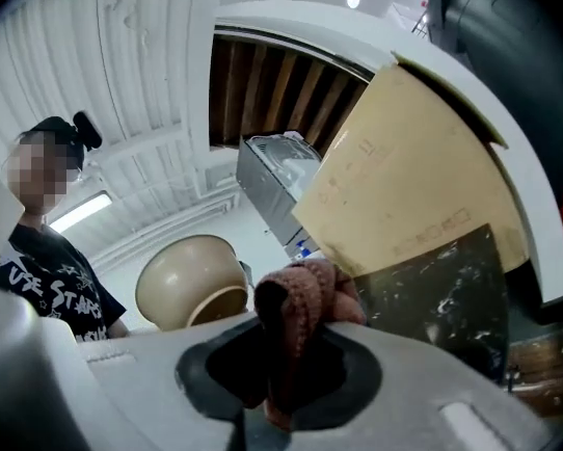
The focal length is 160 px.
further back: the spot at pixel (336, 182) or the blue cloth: no blue cloth in view
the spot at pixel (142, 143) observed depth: 46.4 inches
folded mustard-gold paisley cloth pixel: no folded mustard-gold paisley cloth in this image
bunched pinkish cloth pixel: (301, 295)
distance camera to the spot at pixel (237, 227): 114.8 inches
